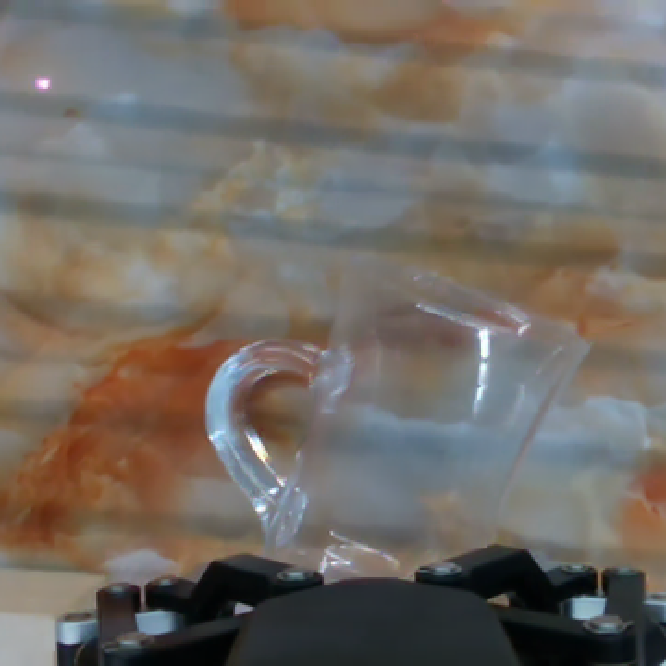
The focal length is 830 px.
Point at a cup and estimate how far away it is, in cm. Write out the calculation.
Pixel: (439, 370)
Opposite edges: (242, 352), (508, 485)
Span in the image = sqrt((508 - 242)**2 + (485 - 352)**2) = 297 px
Real span ~ 12.0 cm
Distance from the camera = focal length * real span / span in the image = 830 * 12.0 / 297 = 33.5 cm
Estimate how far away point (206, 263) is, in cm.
33.5
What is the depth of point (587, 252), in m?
0.345
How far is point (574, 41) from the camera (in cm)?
35.1
